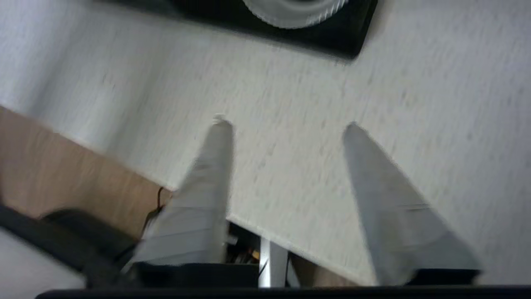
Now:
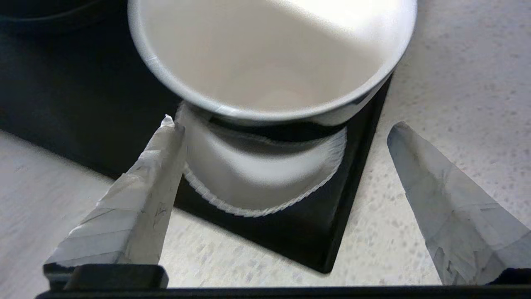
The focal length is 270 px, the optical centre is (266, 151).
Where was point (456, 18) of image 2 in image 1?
out of view
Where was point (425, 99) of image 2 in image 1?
out of view
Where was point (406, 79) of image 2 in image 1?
out of view
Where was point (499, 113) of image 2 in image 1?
out of view
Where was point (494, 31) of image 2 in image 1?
out of view
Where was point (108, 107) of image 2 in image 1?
out of view
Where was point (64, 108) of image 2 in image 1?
out of view
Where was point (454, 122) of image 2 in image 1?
out of view
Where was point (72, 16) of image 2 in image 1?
out of view
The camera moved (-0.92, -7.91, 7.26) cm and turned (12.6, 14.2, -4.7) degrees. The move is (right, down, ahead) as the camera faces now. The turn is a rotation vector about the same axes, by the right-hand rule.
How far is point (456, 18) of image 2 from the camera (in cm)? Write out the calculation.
Match in image 1: out of view, so can't triangulate
Depth by eye ≈ 18.9 cm
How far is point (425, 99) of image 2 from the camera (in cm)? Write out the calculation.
Match in image 1: out of view, so can't triangulate
Depth by eye ≈ 17.3 cm
